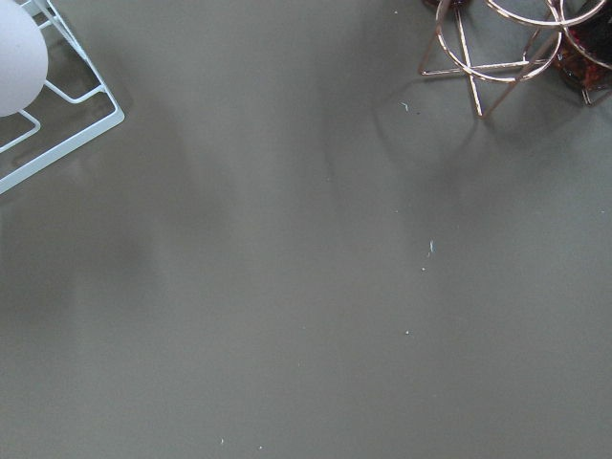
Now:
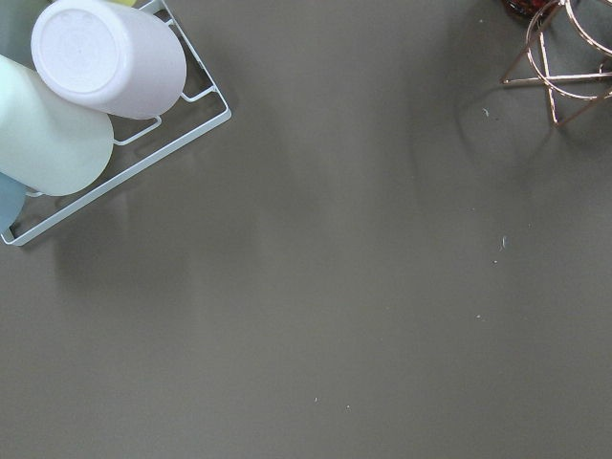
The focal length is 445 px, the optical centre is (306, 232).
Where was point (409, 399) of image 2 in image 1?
[332, 434]
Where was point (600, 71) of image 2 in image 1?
[523, 59]
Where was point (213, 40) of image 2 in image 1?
[105, 37]
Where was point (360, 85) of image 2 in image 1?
[269, 81]
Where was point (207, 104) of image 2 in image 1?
[97, 107]
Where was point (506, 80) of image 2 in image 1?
[424, 72]
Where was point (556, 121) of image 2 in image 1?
[480, 113]
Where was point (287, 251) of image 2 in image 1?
[188, 267]
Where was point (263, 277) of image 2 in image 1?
[160, 299]
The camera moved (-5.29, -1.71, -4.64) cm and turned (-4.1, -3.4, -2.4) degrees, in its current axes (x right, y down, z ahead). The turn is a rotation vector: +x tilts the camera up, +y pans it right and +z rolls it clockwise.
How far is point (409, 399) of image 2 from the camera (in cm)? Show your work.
Same point in image 1: (332, 434)
Lens distortion: small
Corrected for the turn = (332, 434) rotated by (4.1, 3.4, 2.4) degrees = (350, 399)
Shift in x = 350 − 409 = -59 px
Pixels from centre = 350 − 306 = 44 px
Depth = (focal length × move right − pixels from centre × move ahead) ÷ shift = (445 × (-5.29) − 44 × (-4.64)) ÷ (-59) = (-2354.05 − (-204.16)) ÷ (-59) = -2149.89 ÷ (-59) = 36.4 cm
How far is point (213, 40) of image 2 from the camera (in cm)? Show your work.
Same point in image 1: (105, 37)
Lens distortion: small
Corrected for the turn = (105, 37) rotated by (4.1, 3.4, 2.4) degrees = (139, -5)
Shift in x = 139 − 213 = -74 px
Pixels from centre = 139 − 306 = -167 px
Depth = (focal length × move right − pixels from centre × move ahead) ÷ shift = (445 × (-5.29) − (-167) × (-4.64)) ÷ (-74) = (-2354.05 − 774.88) ÷ (-74) = -3128.93 ÷ (-74) = 42.3 cm
